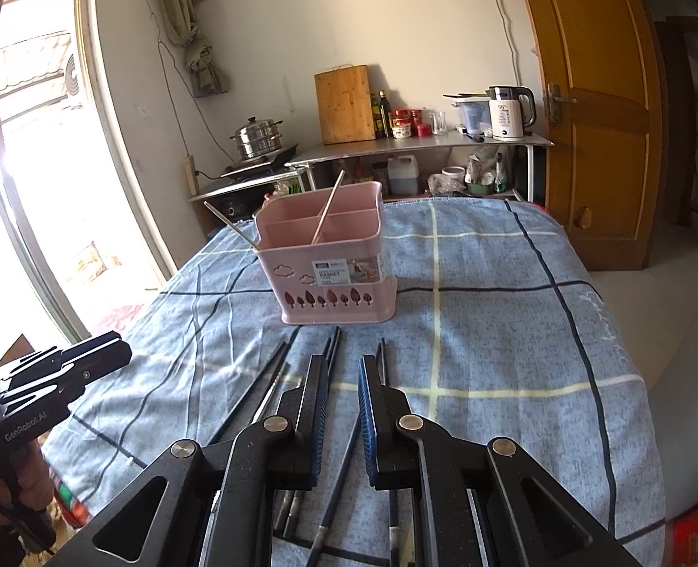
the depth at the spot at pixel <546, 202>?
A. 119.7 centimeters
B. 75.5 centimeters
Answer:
A
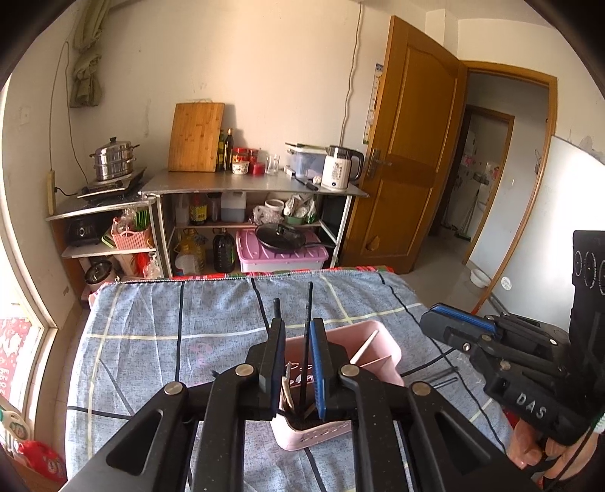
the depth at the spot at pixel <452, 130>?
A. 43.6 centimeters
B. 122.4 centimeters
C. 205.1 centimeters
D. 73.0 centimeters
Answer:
B
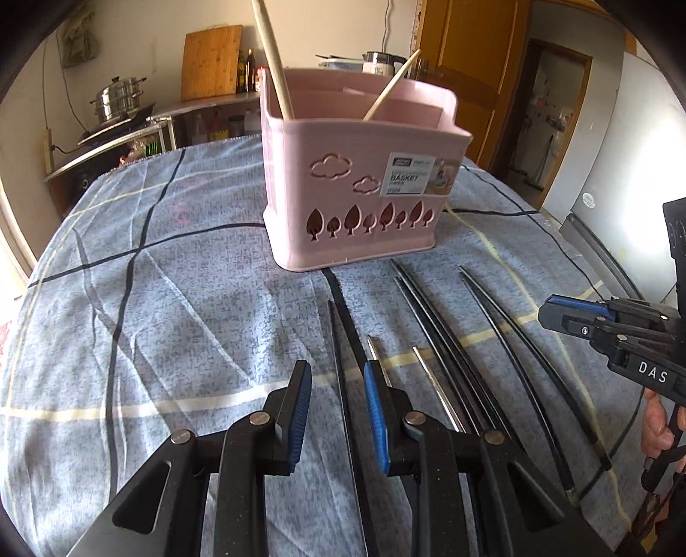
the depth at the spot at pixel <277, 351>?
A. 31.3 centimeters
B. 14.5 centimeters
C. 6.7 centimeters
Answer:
B
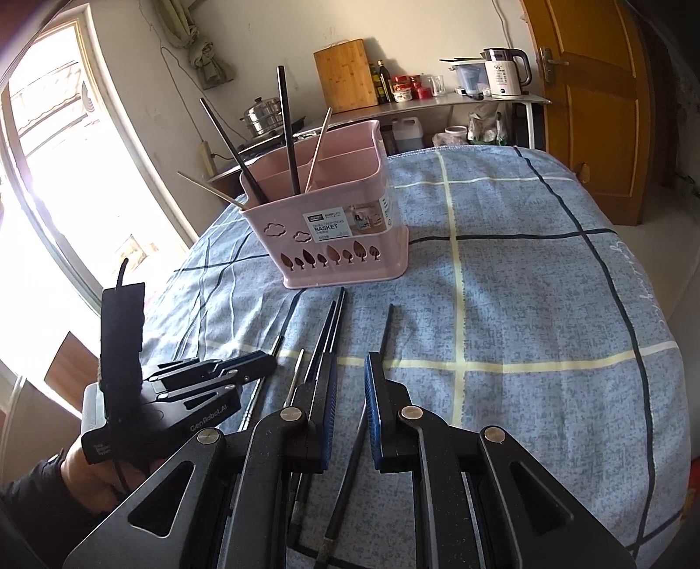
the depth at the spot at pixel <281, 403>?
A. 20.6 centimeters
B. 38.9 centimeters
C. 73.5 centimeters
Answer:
A
